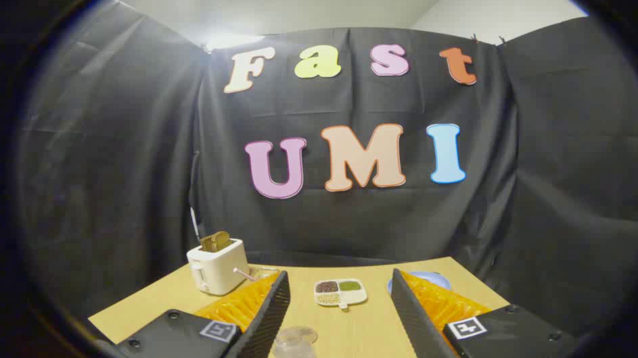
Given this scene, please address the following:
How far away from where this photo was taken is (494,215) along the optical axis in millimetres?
741

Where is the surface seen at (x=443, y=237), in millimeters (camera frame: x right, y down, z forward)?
(526, 286, 810)

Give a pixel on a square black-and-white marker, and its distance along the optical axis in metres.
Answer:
(217,329), 0.061 metres

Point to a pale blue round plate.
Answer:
(432, 279)

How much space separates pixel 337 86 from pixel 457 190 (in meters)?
0.77

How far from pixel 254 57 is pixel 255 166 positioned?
0.73m

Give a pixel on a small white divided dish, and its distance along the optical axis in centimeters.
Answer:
(339, 293), 57.0 centimeters

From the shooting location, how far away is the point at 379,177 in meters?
0.91

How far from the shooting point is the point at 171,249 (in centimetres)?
95.7

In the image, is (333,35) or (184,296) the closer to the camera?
(184,296)

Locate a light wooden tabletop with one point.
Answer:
(367, 354)

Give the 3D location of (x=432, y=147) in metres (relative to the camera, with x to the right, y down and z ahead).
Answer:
(0.483, -0.161, 0.858)

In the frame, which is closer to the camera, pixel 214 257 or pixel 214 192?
pixel 214 257

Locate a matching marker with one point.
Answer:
[468, 328]

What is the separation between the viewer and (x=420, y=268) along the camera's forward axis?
2.282 ft

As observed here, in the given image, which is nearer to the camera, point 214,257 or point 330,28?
point 214,257

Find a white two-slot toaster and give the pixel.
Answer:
(217, 265)

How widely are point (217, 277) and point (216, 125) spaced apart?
0.88 metres

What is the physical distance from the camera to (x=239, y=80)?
3.490 ft

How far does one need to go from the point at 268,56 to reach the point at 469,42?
1.14m

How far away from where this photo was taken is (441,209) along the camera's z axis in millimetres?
831

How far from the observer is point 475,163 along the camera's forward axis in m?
0.79

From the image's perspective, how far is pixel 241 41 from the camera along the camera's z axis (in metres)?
1.05
